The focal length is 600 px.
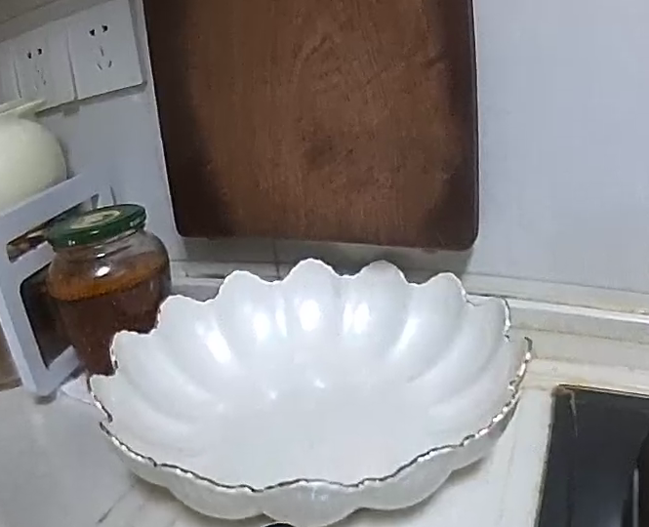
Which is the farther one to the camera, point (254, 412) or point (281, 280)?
point (281, 280)

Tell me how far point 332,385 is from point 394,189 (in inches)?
6.10

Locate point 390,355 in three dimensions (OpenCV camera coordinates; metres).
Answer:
(0.052, 0.071, 0.466)

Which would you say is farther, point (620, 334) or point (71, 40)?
point (71, 40)

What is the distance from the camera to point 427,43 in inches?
15.82

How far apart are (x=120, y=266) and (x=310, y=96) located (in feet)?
0.633

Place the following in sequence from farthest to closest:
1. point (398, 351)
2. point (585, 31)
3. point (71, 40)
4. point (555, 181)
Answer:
point (71, 40)
point (398, 351)
point (555, 181)
point (585, 31)

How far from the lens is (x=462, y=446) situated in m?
0.278

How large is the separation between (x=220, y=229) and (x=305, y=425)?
0.203 metres

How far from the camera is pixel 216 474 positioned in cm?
35.0

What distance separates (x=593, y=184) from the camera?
16.60 inches

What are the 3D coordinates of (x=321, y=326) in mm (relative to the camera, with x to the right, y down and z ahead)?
(-2, 52, 493)

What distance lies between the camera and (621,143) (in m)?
0.402

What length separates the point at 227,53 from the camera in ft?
1.516

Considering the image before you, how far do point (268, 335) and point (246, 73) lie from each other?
0.700ft

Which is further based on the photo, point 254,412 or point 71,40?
point 71,40

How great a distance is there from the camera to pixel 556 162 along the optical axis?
42.7 centimetres

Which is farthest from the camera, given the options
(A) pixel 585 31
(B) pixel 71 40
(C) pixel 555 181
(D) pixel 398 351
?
(B) pixel 71 40

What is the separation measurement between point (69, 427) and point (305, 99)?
318 mm

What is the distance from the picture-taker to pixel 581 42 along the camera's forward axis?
38.7cm

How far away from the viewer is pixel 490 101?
1.411 ft

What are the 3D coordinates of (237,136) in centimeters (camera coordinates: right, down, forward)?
(-6.9, -10.6, 48.6)

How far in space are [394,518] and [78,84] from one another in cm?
49.5
